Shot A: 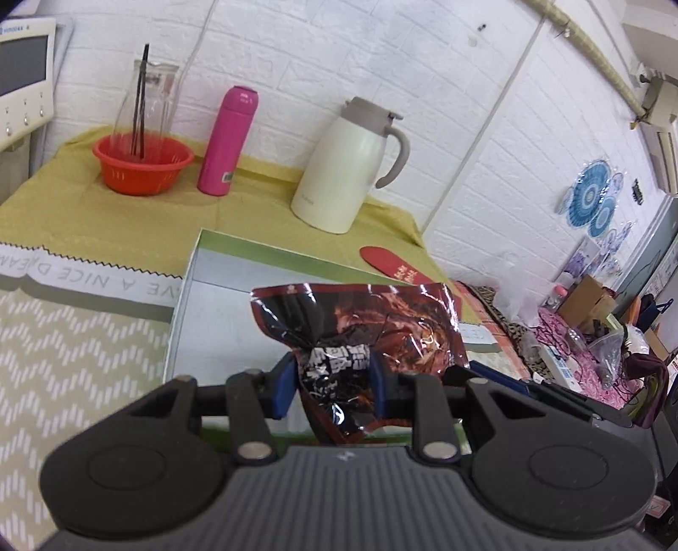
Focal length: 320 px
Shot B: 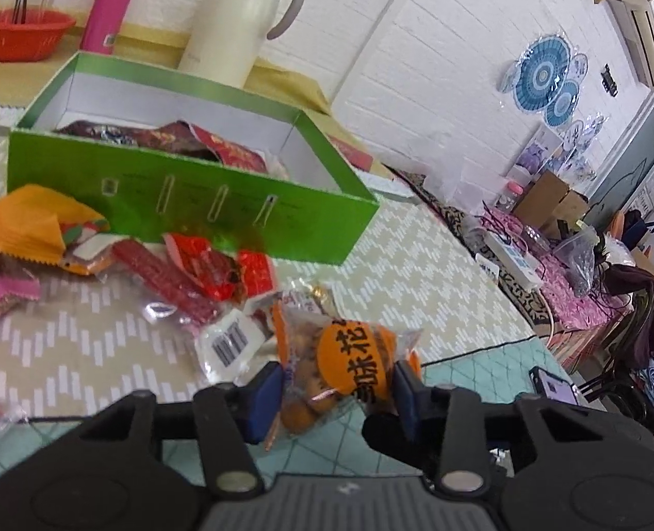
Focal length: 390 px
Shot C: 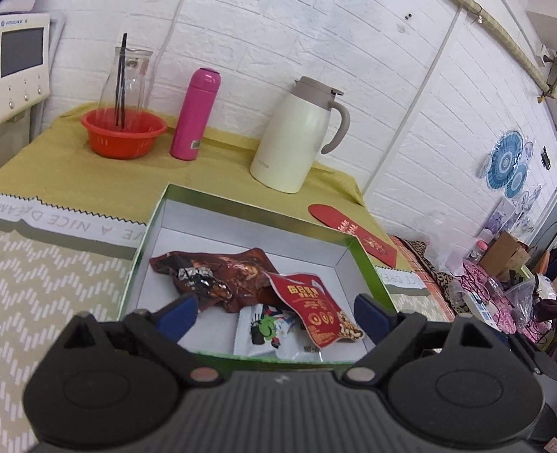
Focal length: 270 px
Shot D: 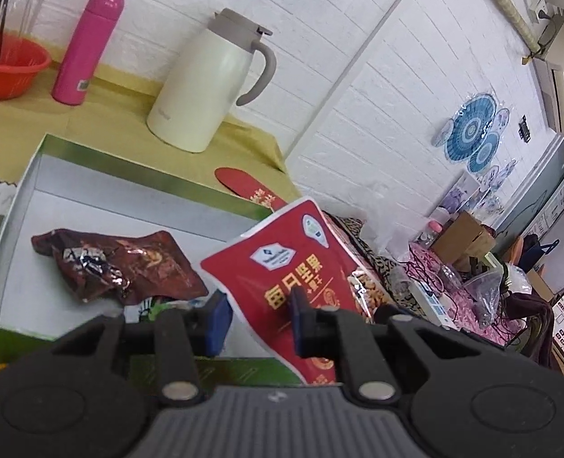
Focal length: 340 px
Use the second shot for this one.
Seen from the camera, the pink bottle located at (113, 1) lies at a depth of 422 mm.
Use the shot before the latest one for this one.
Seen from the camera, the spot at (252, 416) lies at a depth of 45 mm.
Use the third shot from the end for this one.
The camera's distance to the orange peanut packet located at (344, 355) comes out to 143 mm.
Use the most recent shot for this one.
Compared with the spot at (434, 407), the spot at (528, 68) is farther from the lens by 963 mm.
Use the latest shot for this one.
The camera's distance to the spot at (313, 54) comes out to 671 mm.
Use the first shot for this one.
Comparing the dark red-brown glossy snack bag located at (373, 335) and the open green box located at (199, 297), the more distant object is the open green box.
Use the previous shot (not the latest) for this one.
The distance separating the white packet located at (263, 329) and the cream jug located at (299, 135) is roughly 415 mm.
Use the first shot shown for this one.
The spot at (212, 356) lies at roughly 262 mm from the camera.
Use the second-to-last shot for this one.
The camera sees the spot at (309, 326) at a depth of 245 mm.
